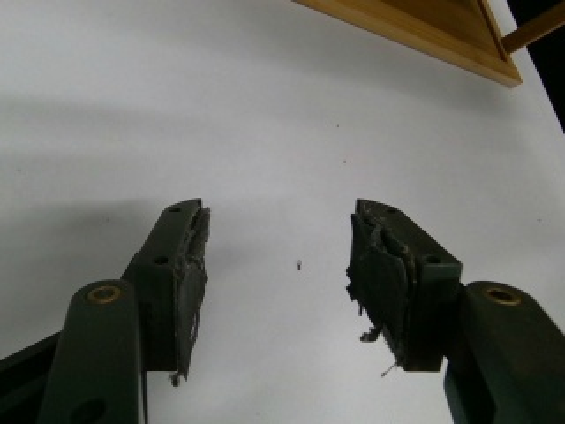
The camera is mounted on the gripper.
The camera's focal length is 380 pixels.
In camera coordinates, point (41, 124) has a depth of 5 inches.
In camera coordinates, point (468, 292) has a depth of 3 inches.
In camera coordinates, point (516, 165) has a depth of 15 inches.
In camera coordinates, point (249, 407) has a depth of 5 inches.
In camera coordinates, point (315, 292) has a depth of 7 inches.
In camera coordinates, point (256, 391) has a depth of 6 inches.
